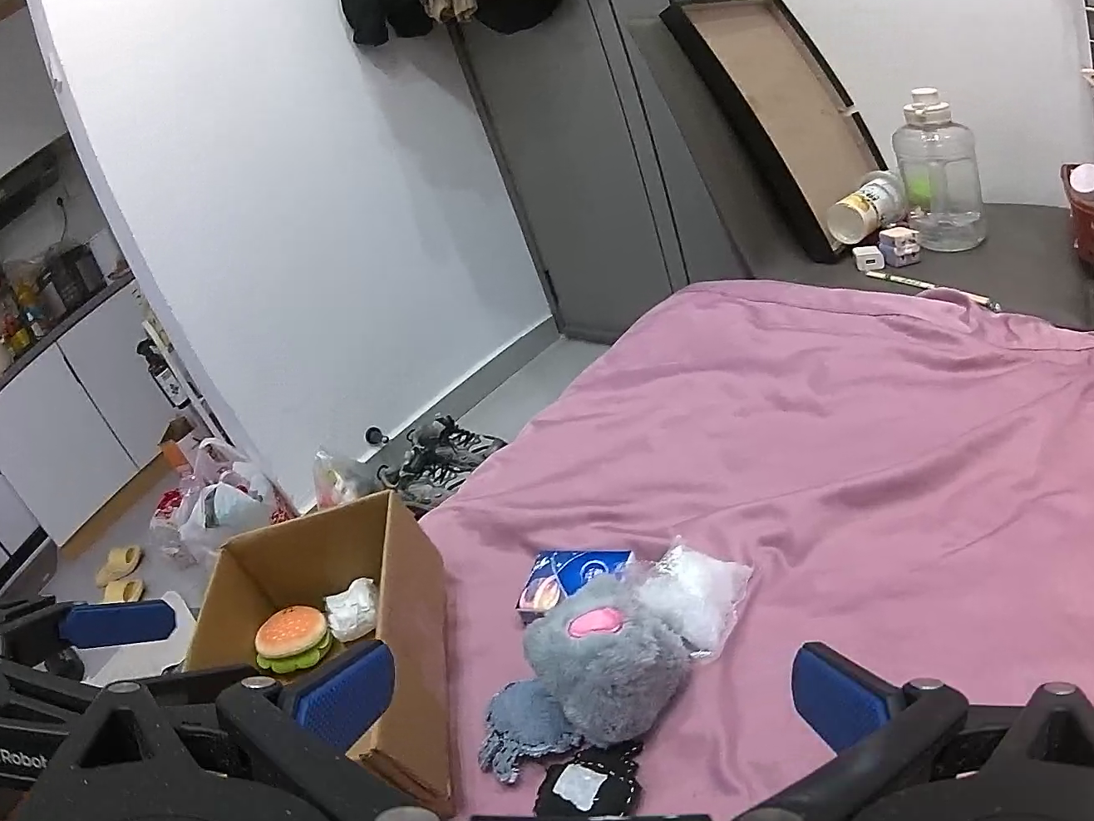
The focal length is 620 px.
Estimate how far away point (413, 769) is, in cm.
28.7
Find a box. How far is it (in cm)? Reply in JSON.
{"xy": [298, 561], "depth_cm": 43.1}
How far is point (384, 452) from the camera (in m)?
1.442
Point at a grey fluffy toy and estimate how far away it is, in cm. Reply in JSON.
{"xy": [608, 659], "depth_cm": 28.4}
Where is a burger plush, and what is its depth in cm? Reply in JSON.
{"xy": [293, 640], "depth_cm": 40.3}
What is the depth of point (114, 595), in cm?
144.7
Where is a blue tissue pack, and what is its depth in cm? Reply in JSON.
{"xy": [557, 576], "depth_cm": 41.8}
